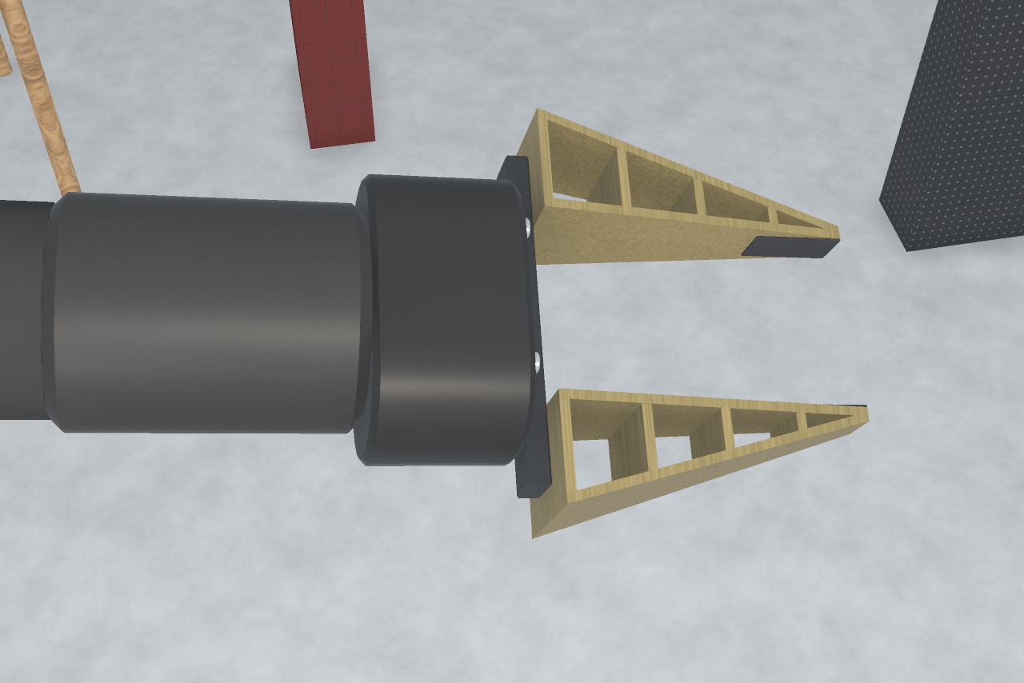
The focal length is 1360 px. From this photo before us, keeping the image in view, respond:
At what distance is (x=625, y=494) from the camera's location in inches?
12.48

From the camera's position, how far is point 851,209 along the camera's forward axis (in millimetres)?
2002

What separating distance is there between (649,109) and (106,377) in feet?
6.290

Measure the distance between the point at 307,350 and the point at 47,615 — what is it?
4.535ft

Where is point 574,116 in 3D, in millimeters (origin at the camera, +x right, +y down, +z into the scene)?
(97, -354, 2132)

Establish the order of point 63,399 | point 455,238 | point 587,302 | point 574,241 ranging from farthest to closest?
1. point 587,302
2. point 574,241
3. point 455,238
4. point 63,399

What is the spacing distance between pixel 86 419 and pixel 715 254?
16.5cm

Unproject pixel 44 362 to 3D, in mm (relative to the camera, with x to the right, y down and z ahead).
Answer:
(-99, 5, 289)

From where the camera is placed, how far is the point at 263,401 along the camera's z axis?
0.301 metres

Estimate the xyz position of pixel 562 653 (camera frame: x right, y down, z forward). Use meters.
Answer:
(0.056, 0.351, 1.529)

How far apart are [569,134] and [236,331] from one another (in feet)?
0.331

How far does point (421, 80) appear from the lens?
2.186 metres

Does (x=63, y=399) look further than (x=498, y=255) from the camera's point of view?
No

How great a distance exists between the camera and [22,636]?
153.5cm

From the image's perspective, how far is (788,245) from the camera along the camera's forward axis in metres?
0.356

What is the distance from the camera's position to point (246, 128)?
6.907ft

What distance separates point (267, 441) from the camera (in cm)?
171.5

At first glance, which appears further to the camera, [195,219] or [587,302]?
[587,302]

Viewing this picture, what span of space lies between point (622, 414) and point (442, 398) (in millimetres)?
48

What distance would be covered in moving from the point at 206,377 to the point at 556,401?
79mm

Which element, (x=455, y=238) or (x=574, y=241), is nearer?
(x=455, y=238)

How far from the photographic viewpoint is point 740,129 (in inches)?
83.34

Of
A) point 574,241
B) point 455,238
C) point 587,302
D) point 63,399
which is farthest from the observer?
point 587,302
